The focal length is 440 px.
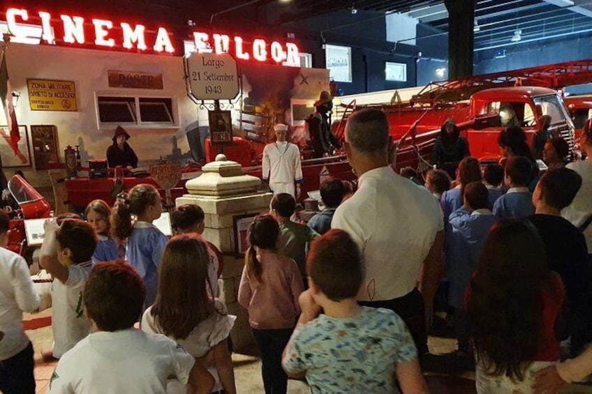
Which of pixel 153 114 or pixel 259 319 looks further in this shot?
pixel 153 114

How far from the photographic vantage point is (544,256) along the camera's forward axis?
1.87 meters

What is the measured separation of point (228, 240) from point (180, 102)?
1076 cm

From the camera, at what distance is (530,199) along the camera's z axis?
3.60 meters

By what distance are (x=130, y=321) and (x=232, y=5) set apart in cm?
1946

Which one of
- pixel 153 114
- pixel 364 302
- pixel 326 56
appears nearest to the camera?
pixel 364 302

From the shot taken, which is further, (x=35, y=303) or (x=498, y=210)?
(x=498, y=210)

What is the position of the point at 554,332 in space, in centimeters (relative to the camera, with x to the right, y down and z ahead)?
(115, 60, 196)

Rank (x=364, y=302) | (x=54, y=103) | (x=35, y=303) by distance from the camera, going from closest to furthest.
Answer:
(x=364, y=302)
(x=35, y=303)
(x=54, y=103)

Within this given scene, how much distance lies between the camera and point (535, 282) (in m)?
1.82

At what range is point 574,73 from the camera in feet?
44.7

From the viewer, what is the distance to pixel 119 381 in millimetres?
1548

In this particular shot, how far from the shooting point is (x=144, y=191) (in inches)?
127

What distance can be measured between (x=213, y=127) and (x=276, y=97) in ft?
36.3

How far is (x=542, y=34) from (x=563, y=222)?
28066mm

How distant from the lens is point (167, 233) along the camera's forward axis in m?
4.57

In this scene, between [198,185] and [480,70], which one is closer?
[198,185]

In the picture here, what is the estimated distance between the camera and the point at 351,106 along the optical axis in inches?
560

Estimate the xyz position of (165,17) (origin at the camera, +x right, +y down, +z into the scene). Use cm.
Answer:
(-509, -697, 1719)

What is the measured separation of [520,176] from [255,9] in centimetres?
1888

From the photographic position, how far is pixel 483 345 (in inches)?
74.9

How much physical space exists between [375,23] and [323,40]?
14.7ft

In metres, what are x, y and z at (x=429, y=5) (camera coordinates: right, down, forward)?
(6.27, -9.00, 20.73)
